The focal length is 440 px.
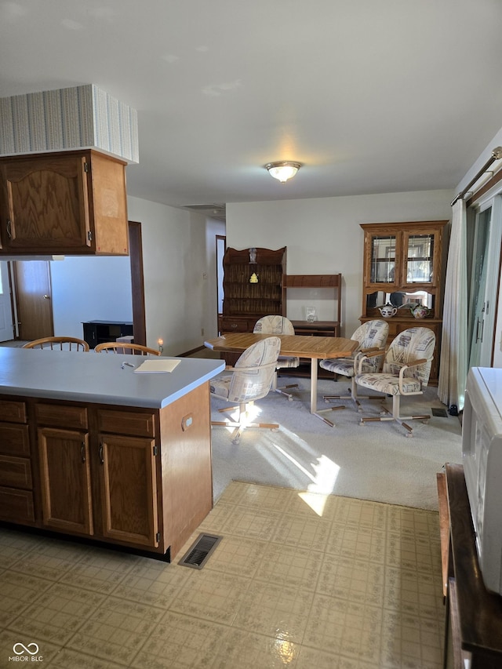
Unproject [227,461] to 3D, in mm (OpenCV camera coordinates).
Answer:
(-180, 955, 3334)

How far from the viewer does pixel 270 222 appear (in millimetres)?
6359

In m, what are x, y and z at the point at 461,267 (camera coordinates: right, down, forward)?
(2.02, -0.64, 4.26)

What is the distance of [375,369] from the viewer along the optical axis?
4.65 meters

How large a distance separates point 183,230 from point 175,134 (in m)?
4.11

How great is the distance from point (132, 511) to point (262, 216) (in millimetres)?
5042

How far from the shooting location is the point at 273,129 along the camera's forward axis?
3078mm

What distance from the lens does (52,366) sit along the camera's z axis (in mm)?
2541

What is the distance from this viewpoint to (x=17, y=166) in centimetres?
261

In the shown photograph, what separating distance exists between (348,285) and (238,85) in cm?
404

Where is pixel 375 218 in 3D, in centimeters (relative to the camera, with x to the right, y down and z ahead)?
(164, -153, 586)

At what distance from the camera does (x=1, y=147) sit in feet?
8.50

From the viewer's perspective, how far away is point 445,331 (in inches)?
185

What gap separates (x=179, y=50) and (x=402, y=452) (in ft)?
10.0

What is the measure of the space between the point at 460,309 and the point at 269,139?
2.43m

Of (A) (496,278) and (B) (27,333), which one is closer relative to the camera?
(A) (496,278)

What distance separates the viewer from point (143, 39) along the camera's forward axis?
1.88m

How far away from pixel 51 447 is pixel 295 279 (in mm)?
4459

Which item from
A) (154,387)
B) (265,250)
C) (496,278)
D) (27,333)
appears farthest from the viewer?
(27,333)

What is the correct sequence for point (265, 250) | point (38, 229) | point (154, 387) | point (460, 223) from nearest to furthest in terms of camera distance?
point (154, 387), point (38, 229), point (460, 223), point (265, 250)

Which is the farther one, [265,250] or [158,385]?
[265,250]

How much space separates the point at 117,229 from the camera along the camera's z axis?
108 inches
